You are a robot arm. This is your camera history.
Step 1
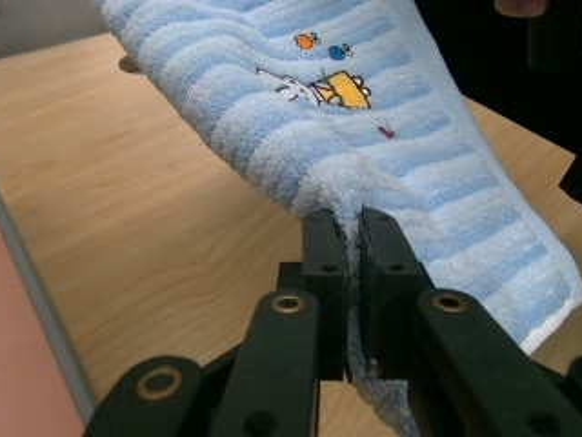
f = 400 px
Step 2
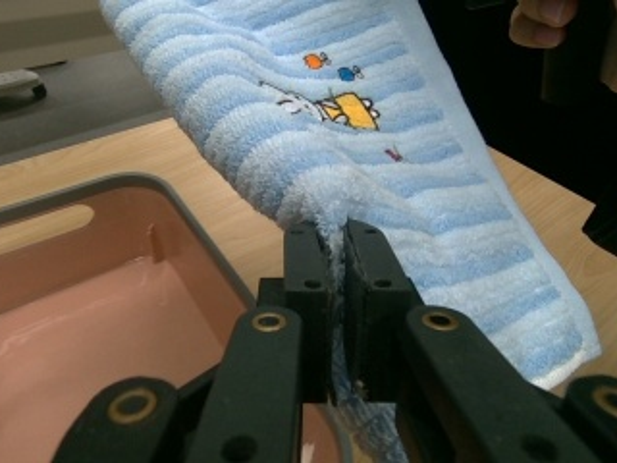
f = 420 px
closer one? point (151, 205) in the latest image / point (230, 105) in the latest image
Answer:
point (230, 105) in the latest image
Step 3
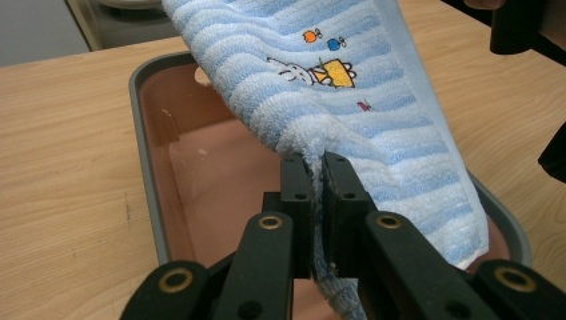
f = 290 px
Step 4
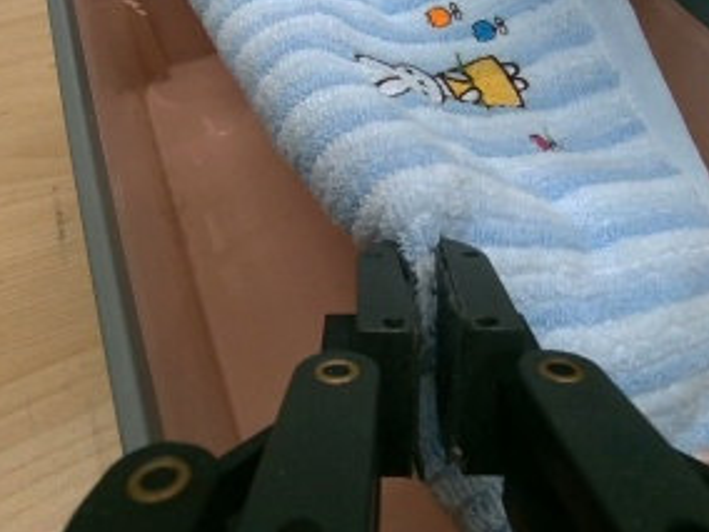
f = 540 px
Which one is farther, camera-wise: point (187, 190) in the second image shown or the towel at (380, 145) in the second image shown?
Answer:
point (187, 190) in the second image shown
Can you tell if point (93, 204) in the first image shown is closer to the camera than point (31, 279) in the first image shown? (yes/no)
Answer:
no
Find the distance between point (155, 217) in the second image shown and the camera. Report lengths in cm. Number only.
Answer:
32.8
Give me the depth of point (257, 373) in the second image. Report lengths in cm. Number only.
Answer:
5.8
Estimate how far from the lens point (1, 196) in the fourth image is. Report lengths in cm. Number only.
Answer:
22.5
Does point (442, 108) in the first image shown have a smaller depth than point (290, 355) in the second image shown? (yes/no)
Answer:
no
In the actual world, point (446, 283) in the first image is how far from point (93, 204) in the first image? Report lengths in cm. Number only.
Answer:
25.9
